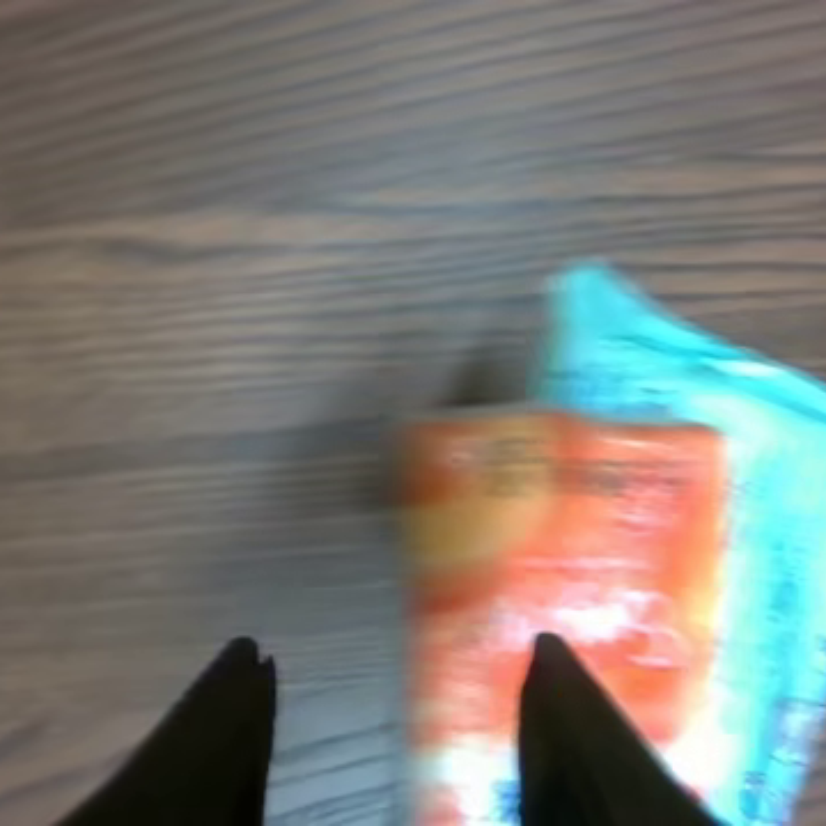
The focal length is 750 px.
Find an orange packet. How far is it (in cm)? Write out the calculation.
Location: (565, 505)
Edges: (411, 616), (717, 616)
Span in pixels = 717 - 411 = 306 px
Physical span ≈ 5.5 cm
Distance = focal length · physical span / span in pixels = 750 · 5.5 / 306 = 13.5 cm
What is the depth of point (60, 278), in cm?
24.3
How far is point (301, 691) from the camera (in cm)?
25.2
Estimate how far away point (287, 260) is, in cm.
24.2
